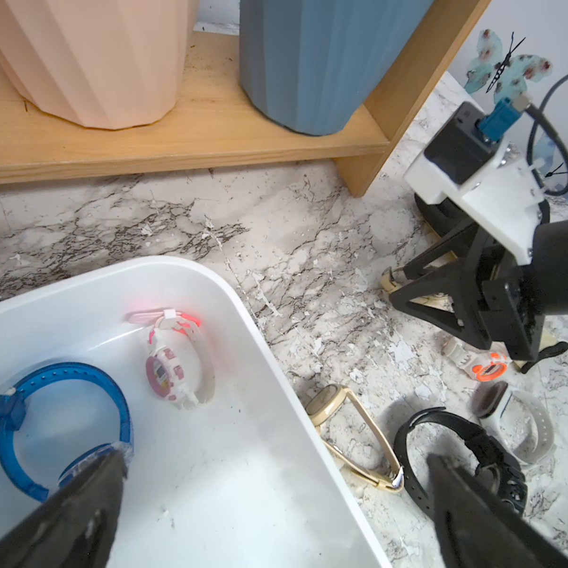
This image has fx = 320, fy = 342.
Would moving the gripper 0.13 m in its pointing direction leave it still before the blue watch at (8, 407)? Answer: No.
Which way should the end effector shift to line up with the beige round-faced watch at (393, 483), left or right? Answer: Confirmed: right.
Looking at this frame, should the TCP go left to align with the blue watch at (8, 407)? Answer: Yes.
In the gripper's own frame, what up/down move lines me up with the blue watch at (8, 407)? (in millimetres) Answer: The up/down move of the end effector in its own frame that lines it up with the blue watch at (8, 407) is 44 mm down.
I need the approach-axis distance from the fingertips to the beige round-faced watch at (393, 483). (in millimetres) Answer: About 82 mm.
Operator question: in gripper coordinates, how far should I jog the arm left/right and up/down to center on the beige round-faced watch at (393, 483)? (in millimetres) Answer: Go 86 mm to the right and 131 mm down.
